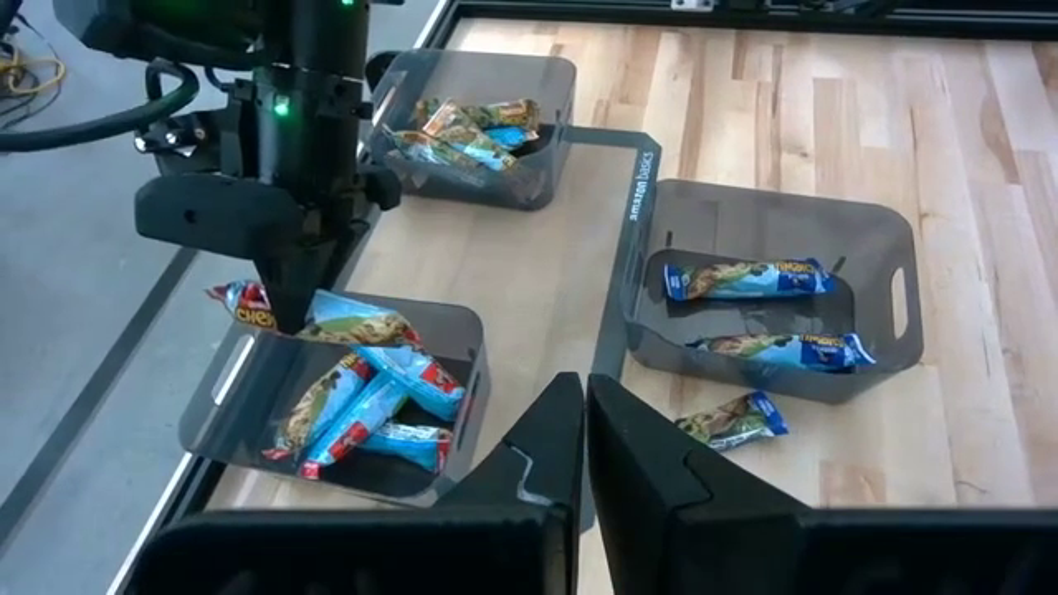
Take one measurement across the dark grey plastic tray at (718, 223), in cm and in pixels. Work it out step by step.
True size ≈ 15.2 cm
Edges: (762, 388), (789, 195)
Size in the image = √((789 − 762)² + (388 − 195)²) = 195 px
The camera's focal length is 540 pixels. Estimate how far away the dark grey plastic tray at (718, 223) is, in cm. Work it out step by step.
Distance from the camera = focal length × true size ÷ size in the image = 540 × 15.2 ÷ 195 = 42.1 cm
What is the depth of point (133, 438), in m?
1.362
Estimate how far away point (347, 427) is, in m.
0.384
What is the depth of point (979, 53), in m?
0.579
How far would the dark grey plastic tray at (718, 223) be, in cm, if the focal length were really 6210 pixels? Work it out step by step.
Distance from the camera = focal length × true size ÷ size in the image = 6210 × 15.2 ÷ 195 = 484.1 cm
